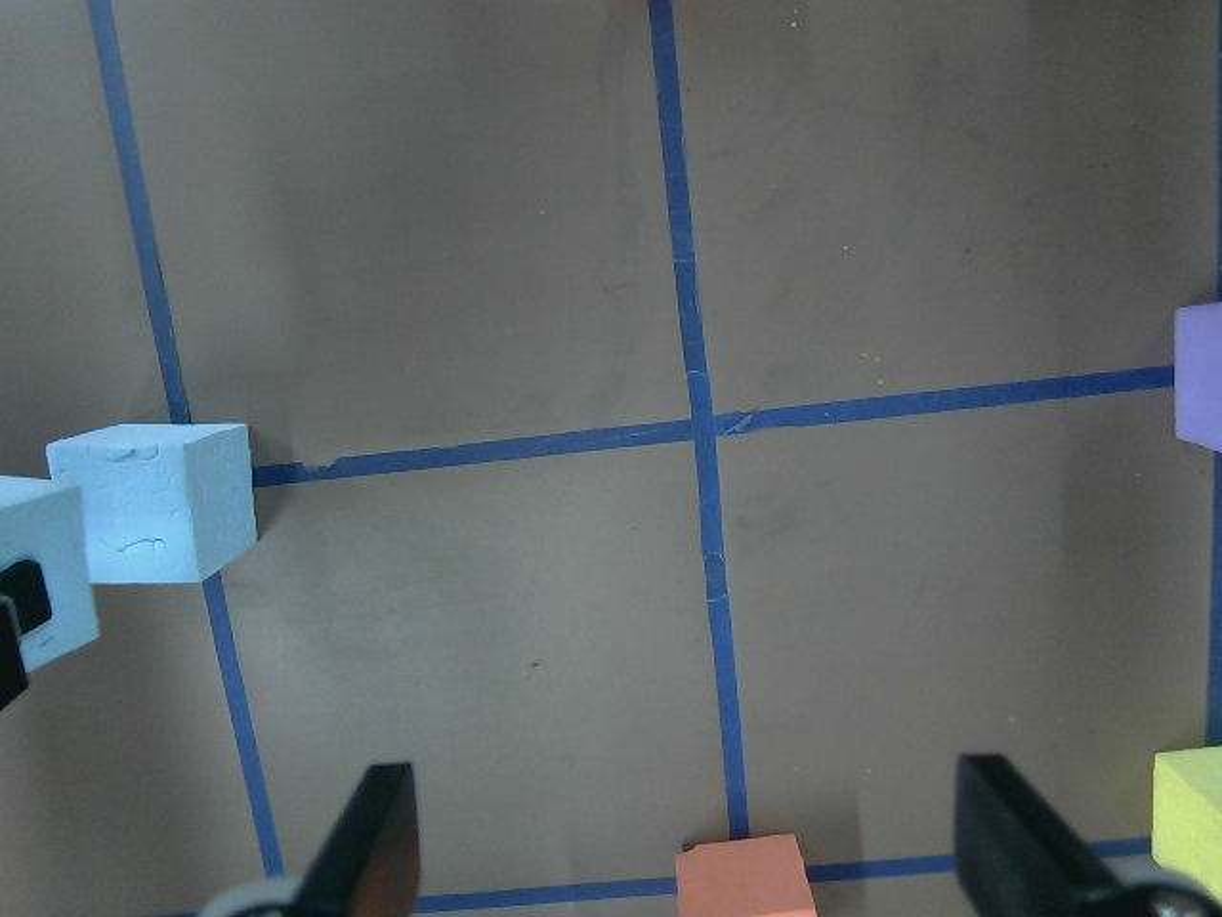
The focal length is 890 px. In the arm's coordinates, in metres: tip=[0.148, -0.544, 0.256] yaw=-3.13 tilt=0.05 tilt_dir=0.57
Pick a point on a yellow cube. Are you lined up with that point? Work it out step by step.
Yellow cube: at (1186, 774)
Going straight down, the gripper lands at: (662, 505)
Error right in the picture ≈ 0.245 m
Error up in the picture ≈ -0.133 m
Picture right, in the arm's axes = (cos(yaw), sin(yaw)) = (cos(-3.13), sin(-3.13)) = (-1.000, -0.012)
Picture up, in the arm's axes = (-sin(yaw), cos(yaw)) = (0.012, -1.000)
Move = error right × picture right + error up × picture up = 0.245 × (-1.000, -0.012) + (-0.133) × (0.012, -1.000) = (-0.247, 0.130) m
New position = tip + move = (0.148, -0.544) + (-0.247, 0.130) = (-0.099, -0.414) m
Distance to move = √((-0.247)² + 0.130²) = 0.279 m
Lined up (within 0.02 m)? 0.279 ≥ 0.02, so no
